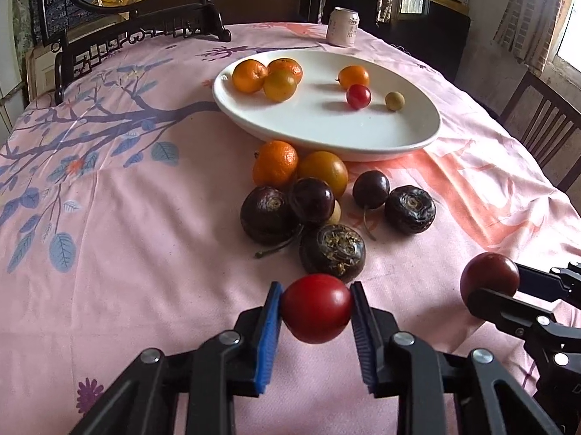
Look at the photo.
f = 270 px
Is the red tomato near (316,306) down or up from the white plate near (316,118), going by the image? Down.
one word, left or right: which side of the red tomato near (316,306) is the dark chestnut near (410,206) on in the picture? Right.
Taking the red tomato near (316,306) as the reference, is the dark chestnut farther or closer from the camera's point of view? Farther.
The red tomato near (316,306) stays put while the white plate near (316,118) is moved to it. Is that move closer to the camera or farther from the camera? Closer.
